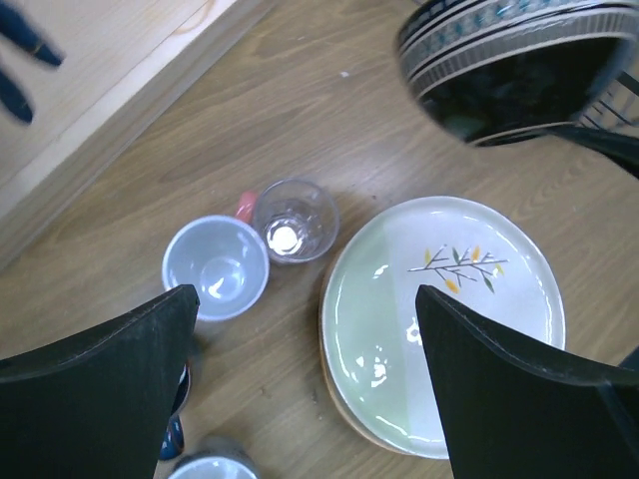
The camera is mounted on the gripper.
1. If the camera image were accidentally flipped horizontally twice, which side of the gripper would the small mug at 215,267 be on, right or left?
left
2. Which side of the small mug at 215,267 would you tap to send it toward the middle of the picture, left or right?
left
